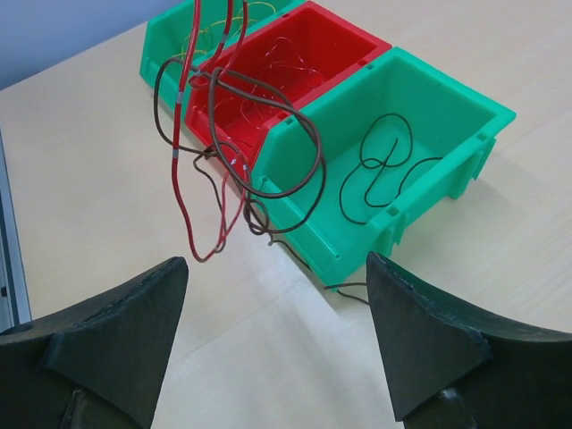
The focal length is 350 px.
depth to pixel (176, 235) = 33.5 centimetres
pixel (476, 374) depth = 6.2 centimetres
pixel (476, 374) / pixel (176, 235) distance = 30.7 centimetres
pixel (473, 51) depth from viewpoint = 40.8 centimetres
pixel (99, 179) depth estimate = 38.7 centimetres
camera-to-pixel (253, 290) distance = 29.6 centimetres
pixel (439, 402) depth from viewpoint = 7.8 centimetres
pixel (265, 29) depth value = 35.4 centimetres
